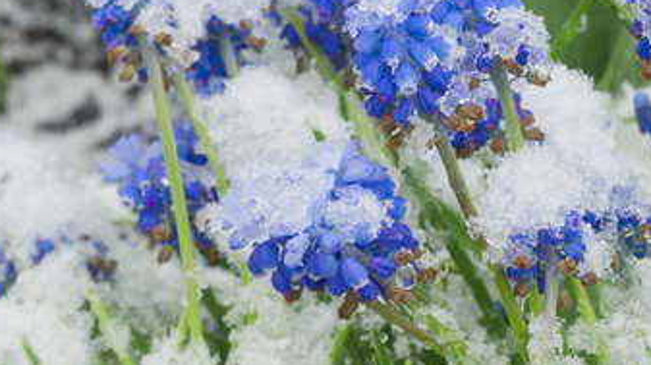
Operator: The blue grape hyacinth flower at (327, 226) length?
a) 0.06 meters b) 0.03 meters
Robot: b
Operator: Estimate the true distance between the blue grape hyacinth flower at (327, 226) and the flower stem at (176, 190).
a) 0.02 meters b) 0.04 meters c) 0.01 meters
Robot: b
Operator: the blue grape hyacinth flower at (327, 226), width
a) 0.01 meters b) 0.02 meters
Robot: b
